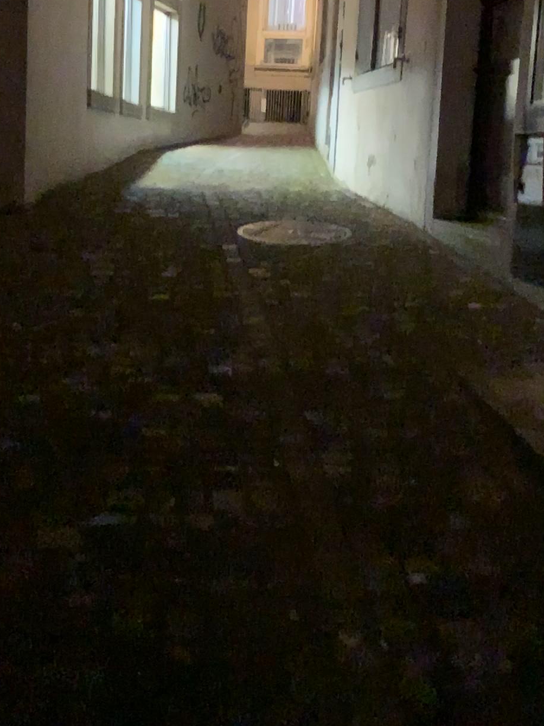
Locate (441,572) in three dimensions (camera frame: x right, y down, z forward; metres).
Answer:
(0.38, 0.47, 2.17)

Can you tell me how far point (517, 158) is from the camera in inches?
170

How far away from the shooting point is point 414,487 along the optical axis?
2.53 metres

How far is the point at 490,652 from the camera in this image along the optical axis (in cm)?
191

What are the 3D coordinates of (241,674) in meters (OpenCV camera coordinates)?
(-0.06, 0.59, 1.85)

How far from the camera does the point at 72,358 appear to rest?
3343 mm

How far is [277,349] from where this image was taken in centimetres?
354

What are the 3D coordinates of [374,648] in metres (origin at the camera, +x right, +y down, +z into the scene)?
(0.21, 0.57, 1.93)

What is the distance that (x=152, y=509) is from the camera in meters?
2.35

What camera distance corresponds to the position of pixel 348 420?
2908mm

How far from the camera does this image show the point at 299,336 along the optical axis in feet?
12.2

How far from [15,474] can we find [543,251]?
8.63 ft

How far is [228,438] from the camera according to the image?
108 inches

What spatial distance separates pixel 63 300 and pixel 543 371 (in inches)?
80.2
